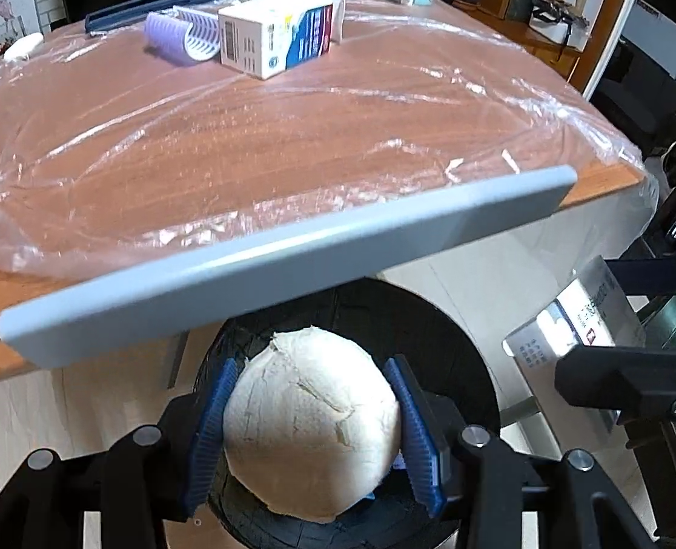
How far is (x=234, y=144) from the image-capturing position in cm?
18.4

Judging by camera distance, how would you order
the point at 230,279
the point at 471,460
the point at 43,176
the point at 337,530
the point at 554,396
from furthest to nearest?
1. the point at 337,530
2. the point at 43,176
3. the point at 230,279
4. the point at 554,396
5. the point at 471,460

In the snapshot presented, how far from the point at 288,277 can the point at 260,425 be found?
63 millimetres

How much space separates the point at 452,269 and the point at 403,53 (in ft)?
3.105

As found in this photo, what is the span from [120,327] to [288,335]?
66 millimetres

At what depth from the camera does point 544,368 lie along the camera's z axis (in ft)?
0.316

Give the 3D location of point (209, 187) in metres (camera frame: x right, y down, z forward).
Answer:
(-0.060, -0.041, 0.165)

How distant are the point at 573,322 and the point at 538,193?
97 mm

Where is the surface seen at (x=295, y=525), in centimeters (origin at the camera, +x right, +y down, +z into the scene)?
(-3.3, 21.9, 27.0)

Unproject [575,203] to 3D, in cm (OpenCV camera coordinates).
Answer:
(17.0, -5.0, 22.2)

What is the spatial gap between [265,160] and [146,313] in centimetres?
9.8

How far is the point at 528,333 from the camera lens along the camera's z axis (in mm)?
100

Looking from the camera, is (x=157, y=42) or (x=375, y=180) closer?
(x=375, y=180)

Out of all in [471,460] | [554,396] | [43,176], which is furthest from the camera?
[43,176]

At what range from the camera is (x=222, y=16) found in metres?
0.198

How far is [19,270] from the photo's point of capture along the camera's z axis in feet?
0.370

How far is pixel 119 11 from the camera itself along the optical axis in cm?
27.8

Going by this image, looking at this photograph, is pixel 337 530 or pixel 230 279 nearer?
pixel 230 279

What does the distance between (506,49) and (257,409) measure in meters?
0.451

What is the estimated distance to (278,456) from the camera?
0.286 feet

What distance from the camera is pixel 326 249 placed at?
13.6 cm

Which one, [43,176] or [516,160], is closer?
[43,176]

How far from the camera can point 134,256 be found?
138mm
